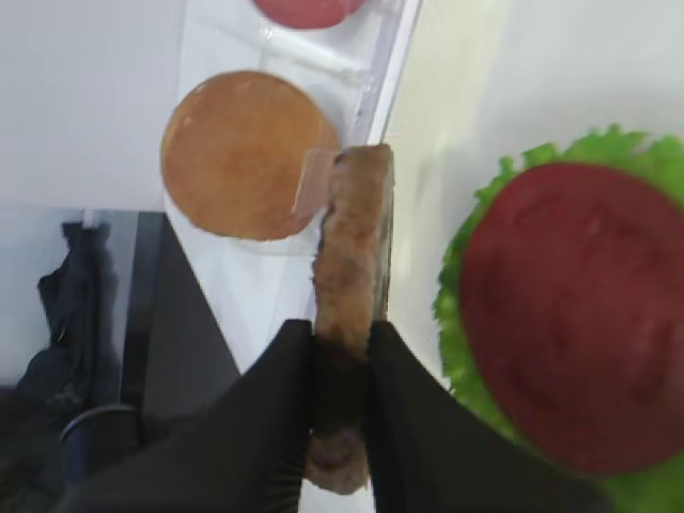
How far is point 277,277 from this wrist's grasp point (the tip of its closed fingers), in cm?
27.0

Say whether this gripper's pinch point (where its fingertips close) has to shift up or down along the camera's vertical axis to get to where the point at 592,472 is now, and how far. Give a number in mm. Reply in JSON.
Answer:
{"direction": "down", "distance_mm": 36}

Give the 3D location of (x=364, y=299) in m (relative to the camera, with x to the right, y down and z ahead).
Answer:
(0.004, 0.012, 0.108)

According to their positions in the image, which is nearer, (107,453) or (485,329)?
(485,329)

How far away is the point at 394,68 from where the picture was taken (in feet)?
0.867

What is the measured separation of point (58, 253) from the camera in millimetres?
1274

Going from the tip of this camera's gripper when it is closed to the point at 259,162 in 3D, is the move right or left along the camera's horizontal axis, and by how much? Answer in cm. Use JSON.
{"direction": "left", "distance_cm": 4.5}

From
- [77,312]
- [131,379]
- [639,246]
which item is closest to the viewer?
[639,246]

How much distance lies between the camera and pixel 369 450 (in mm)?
110

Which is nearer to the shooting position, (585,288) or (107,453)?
(585,288)

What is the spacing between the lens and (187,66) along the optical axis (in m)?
0.619

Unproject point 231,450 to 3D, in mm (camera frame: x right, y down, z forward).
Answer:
(-14, 26, 65)

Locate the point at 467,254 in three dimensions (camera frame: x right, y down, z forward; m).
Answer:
(0.042, 0.005, 0.180)

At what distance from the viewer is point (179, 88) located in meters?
0.657

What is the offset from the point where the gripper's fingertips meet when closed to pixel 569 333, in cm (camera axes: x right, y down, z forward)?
(6.1, 0.0, 2.0)

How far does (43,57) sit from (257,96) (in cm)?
46.2

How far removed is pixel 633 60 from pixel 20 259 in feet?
4.547

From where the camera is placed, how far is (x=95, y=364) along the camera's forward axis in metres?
1.123

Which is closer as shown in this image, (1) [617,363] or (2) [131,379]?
(1) [617,363]

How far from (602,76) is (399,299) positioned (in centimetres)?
13.2

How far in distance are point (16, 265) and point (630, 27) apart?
1.394 metres

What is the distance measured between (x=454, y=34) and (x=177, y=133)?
0.455ft

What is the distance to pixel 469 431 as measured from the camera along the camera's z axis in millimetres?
74

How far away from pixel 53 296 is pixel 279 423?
1.390 metres

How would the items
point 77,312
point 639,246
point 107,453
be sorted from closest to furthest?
point 639,246 < point 107,453 < point 77,312

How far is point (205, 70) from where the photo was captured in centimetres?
55.4

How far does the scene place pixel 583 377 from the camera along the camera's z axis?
0.139 metres
